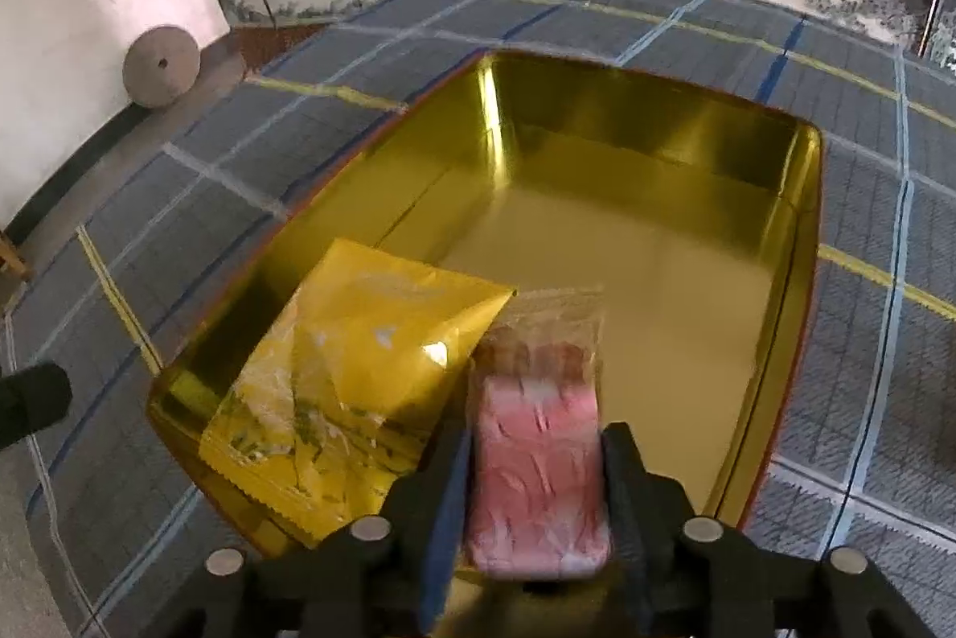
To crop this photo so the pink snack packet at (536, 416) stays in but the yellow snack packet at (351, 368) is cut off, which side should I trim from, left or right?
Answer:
left
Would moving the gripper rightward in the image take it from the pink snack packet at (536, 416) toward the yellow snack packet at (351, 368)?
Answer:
no
